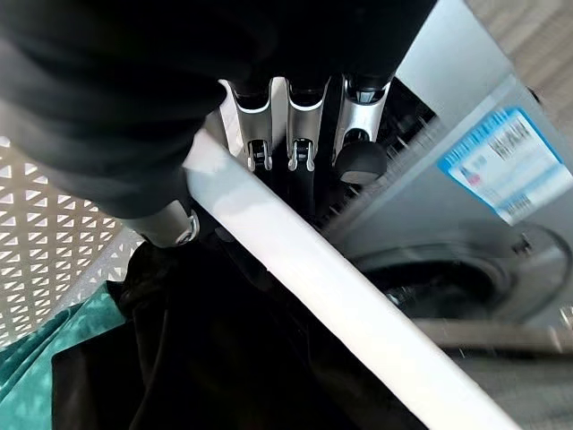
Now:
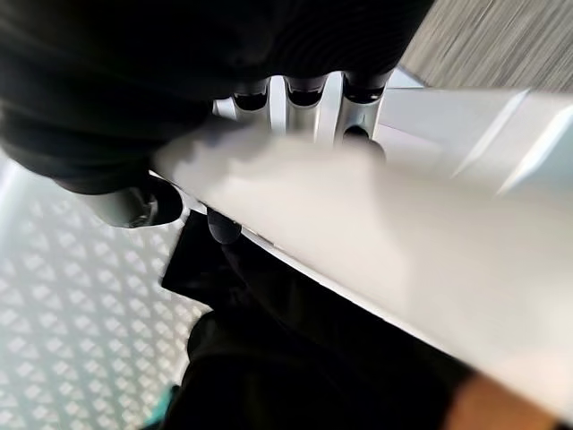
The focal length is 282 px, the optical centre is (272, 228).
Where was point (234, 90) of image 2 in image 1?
on the gripper
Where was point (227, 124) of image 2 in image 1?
on the gripper
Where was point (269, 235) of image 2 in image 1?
moved
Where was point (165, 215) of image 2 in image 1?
on the gripper
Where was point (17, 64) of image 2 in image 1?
on the gripper
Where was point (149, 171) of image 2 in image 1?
on the gripper
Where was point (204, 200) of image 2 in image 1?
moved
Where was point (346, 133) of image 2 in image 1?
on the gripper
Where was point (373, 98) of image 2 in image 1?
on the gripper
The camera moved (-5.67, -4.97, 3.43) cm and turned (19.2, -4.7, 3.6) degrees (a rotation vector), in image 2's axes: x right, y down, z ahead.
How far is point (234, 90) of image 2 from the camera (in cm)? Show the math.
Match in image 1: it moves with the camera, so can't triangulate
Depth ≈ 6.0 cm
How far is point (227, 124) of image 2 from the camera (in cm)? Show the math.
Match in image 1: it moves with the camera, so can't triangulate
Depth ≈ 7.8 cm
